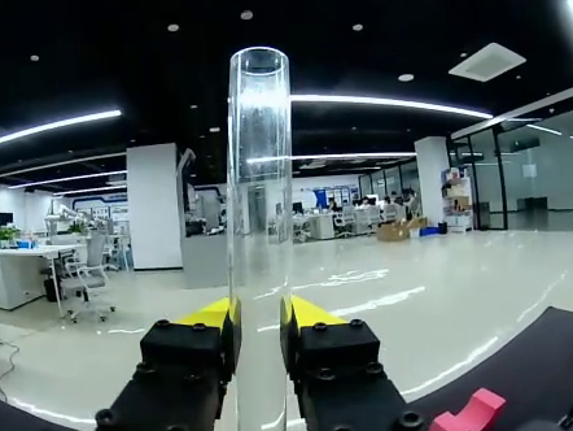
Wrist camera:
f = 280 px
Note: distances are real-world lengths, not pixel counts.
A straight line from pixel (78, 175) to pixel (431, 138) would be 820 cm long.
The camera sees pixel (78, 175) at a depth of 479 cm.
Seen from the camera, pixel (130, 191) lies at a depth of 445 cm.
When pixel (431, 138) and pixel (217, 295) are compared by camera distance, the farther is pixel (431, 138).
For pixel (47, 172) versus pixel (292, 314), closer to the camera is pixel (292, 314).
